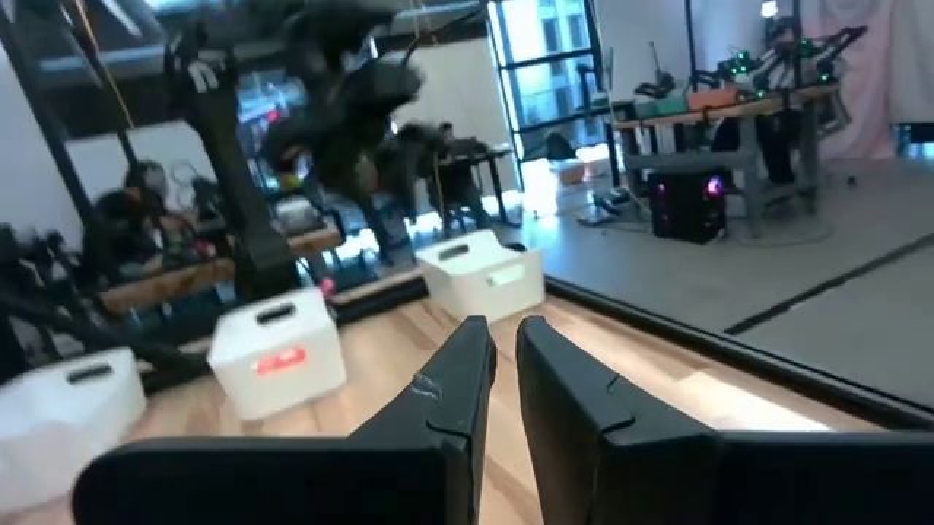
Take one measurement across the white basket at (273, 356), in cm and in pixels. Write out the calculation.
Actual span ≈ 13.0 cm
Opposite edges: (217, 376), (335, 330)
Span in the image = √((335 - 217)² + (376 - 330)²) = 127 px
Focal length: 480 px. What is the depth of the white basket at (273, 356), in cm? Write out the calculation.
Depth = focal length × actual span / span in the image = 480 × 13.0 / 127 = 49.1 cm
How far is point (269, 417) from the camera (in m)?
0.525
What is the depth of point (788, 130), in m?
3.143
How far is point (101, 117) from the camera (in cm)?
253.6
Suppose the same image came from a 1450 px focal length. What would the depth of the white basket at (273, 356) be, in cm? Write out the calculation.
Depth = focal length × actual span / span in the image = 1450 × 13.0 / 127 = 148.4 cm
